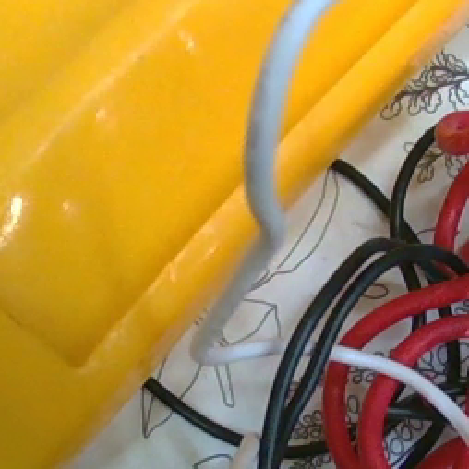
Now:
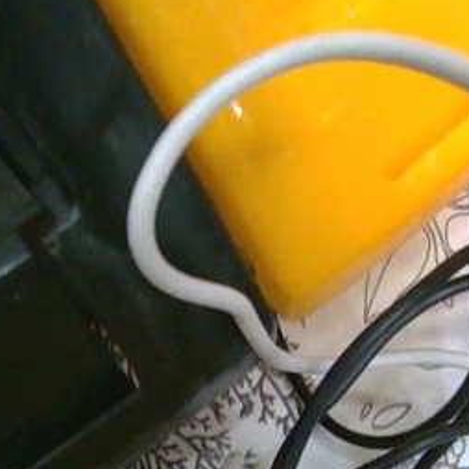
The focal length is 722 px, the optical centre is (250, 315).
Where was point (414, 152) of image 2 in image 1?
[103, 325]
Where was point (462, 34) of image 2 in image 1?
[139, 184]
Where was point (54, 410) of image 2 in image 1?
out of view
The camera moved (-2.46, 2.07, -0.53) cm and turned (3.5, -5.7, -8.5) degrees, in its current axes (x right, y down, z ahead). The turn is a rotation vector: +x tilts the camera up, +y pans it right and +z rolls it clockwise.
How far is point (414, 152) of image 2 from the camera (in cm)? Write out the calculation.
Match in image 1: (103, 325)
Lens distortion: small
Without the rotation = (103, 325) rotated by (-3.5, 5.7, 8.5) degrees = (173, 352)
Disparity in x = 173 - 414 = -241 px
Pixels from centre = 173 - 250 = -77 px
Depth = (focal length * move right - pixels from centre * move ahead) / disparity = (722 * (-2.46) - (-77) * (-0.53)) / (-241) = (-1776.12 - 40.81) / (-241) = -1816.93 / (-241) = 7.5 cm
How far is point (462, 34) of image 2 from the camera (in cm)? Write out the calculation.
Match in image 1: (139, 184)
Lens distortion: small
Without the rotation = (139, 184) rotated by (-3.5, 5.7, 8.5) degrees = (229, 221)
Disparity in x = 229 - 462 = -233 px
Pixels from centre = 229 - 250 = -21 px
Depth = (focal length * move right - pixels from centre * move ahead) / disparity = (722 * (-2.46) - (-21) * (-0.53)) / (-233) = (-1776.12 - 11.13) / (-233) = -1787.25 / (-233) = 7.7 cm
